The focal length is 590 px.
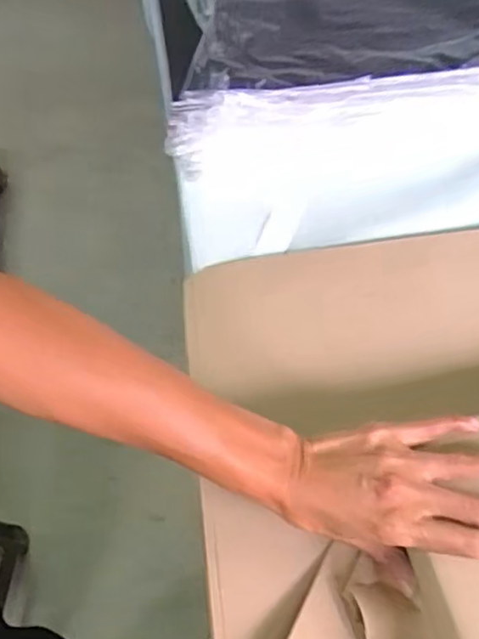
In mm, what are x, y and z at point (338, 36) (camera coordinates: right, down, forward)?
(98, -275, 610)

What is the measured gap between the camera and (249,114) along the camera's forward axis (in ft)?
1.845

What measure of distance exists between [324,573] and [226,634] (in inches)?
3.01

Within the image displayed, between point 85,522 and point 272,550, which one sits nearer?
point 272,550

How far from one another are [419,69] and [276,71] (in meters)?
0.137

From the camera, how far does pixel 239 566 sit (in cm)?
39.3

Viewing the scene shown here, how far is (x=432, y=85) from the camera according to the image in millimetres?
577

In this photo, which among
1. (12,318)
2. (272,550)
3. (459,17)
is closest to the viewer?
(12,318)

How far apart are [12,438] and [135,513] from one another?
0.322 m

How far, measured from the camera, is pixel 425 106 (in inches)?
22.63

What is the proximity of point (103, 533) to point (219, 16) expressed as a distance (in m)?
1.035

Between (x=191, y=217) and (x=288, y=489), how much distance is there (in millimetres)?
350

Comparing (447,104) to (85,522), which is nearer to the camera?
(447,104)

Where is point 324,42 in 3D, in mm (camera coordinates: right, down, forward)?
(83, -266, 602)

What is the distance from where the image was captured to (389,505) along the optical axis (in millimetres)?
348

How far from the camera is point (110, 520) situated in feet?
4.124

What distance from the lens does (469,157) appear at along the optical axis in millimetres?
597

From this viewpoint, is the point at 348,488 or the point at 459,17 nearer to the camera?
the point at 348,488

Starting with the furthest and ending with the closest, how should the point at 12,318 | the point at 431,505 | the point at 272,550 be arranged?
the point at 272,550 → the point at 431,505 → the point at 12,318

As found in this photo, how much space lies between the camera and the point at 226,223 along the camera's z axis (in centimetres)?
63.6

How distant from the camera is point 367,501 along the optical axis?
35.2cm

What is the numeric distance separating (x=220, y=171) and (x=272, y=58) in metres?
0.114

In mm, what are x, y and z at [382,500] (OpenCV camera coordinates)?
(87, 110, 349)
